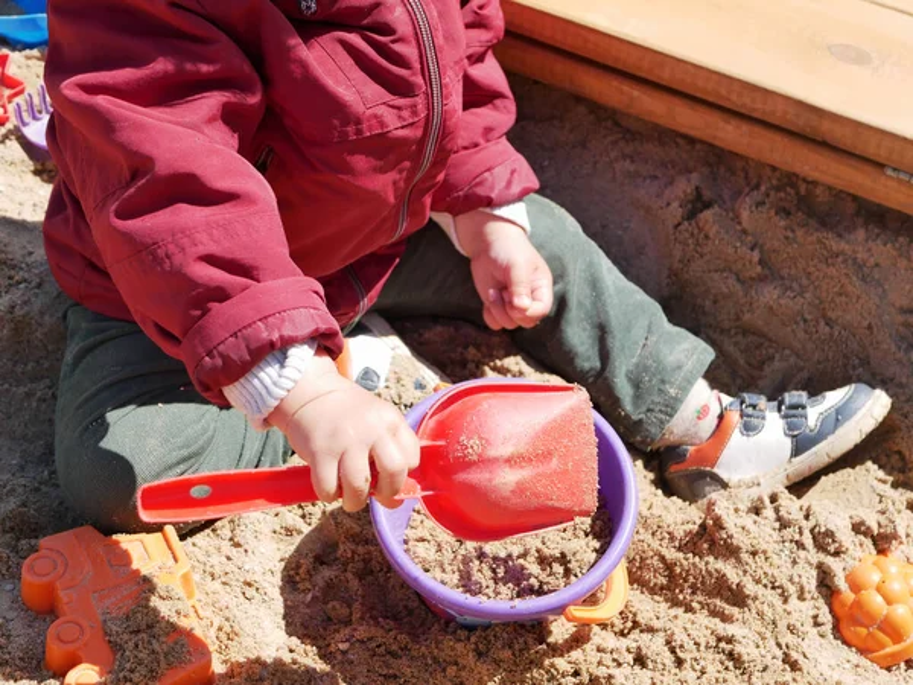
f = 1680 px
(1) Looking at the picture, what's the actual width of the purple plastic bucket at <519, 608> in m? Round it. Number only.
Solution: 0.13
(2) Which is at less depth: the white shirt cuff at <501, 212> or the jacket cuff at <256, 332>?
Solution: jacket cuff
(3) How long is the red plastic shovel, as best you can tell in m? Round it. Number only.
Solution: 0.23
